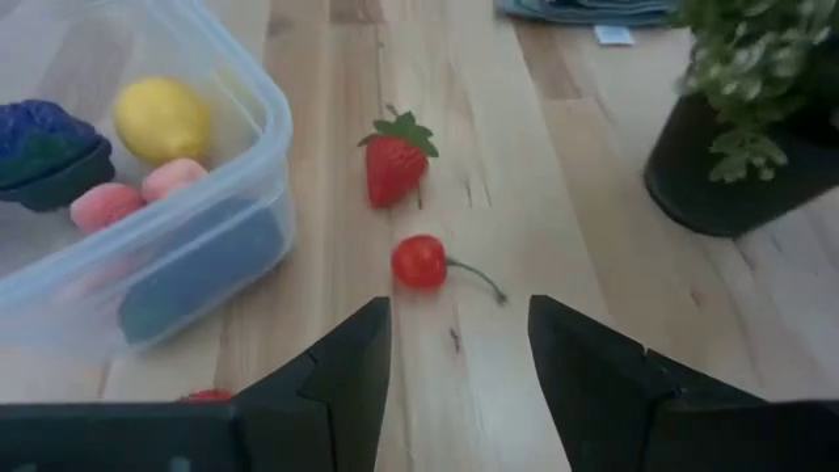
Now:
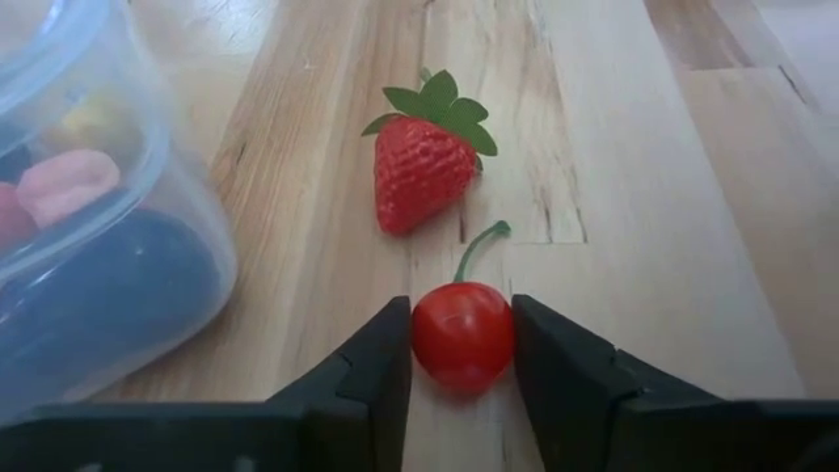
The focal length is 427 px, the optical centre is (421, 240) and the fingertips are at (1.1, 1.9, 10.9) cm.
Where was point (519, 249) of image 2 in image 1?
[454, 212]
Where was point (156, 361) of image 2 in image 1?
[242, 293]
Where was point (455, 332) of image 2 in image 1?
[420, 262]
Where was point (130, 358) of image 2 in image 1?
[226, 291]
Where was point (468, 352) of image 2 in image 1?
[428, 271]
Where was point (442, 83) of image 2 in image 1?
[405, 117]
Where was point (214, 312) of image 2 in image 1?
[279, 258]
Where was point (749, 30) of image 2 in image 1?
[581, 73]
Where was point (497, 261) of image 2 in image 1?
[441, 220]
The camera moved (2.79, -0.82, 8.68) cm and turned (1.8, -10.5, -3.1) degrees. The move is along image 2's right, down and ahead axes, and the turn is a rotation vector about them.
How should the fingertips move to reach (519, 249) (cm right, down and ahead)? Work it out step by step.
Match in image 1: (454, 212)
Lens distortion: small
Corrected for the turn = (454, 212) rotated by (-1.8, 10.5, 3.1) degrees = (536, 229)
Disparity in y = 229 - 249 = -20 px
Pixels from centre = 229 - 240 = -11 px
Depth = (focal length · move down - pixels from centre · move ahead) / disparity = (427 · (-0.82) - (-11) · 8.68) / (-20) = (-350.14 - (-95.48)) / (-20) = -254.66 / (-20) = 12.7 cm
Right of the camera = (x - centre x) · depth / focal length = (519 - 421) · 12.7 / 427 = 2.9 cm
Down from the camera = (y - centre y) · depth / focal length = (249 - 240) · 12.7 / 427 = 0.3 cm
Offset = (right, down, depth) - fingertips = (2.9, 0.3, 12.7) - (1.1, 1.9, 10.9) = (1.8, -1.6, 1.8) cm
Is that point where the fingertips would close? no
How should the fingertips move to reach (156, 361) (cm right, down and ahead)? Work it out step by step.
Match in image 1: (242, 293)
Lens distortion: small
Corrected for the turn = (242, 293) rotated by (-1.8, 10.5, 3.1) degrees = (325, 296)
Disparity in x = 325 - 156 = 169 px
Pixels from centre = 325 - 421 = -96 px
Depth = (focal length · move right - pixels from centre · move ahead) / disparity = (427 · 2.79 - (-96) · 8.68) / 169 = (1191.33 - (-833.28)) / 169 = 2024.61 / 169 = 12.0 cm
Right of the camera = (x - centre x) · depth / focal length = (156 - 421) · 12.0 / 427 = -7.4 cm
Down from the camera = (y - centre y) · depth / focal length = (361 - 240) · 12.0 / 427 = 3.4 cm
Offset = (right, down, depth) - fingertips = (-7.4, 3.4, 12.0) - (1.1, 1.9, 10.9) = (-8.5, 1.5, 1.1) cm
Is that point where the fingertips would close? no
